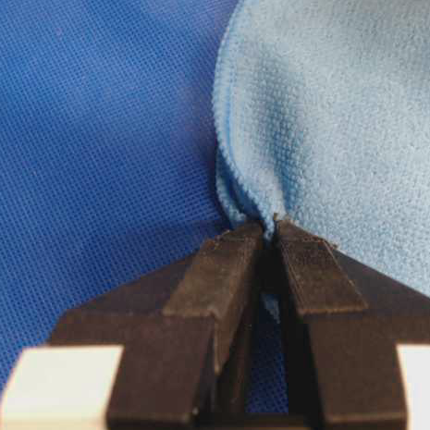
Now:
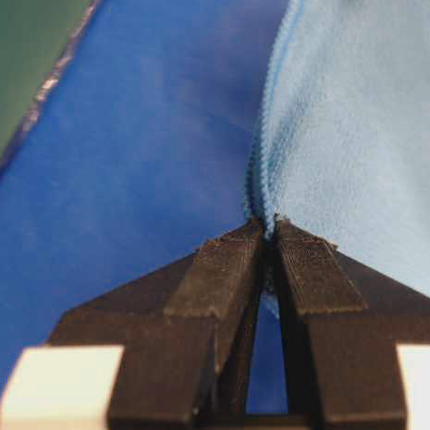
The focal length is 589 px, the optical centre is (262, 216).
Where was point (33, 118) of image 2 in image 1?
out of view
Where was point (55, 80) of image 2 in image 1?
out of view
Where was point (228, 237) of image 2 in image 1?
on the gripper
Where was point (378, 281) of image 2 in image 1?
on the gripper
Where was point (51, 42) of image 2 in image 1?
out of view
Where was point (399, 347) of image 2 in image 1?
on the gripper
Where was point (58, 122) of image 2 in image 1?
out of view
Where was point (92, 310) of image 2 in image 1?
on the gripper
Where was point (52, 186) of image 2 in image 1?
out of view
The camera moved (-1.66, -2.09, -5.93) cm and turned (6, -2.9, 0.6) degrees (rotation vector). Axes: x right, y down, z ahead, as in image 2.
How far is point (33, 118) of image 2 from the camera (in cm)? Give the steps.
In image 1: out of view, so can't triangulate
Estimated depth ≈ 25.6 cm
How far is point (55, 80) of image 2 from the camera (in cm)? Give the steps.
In image 1: out of view, so can't triangulate
Estimated depth ≈ 26.5 cm
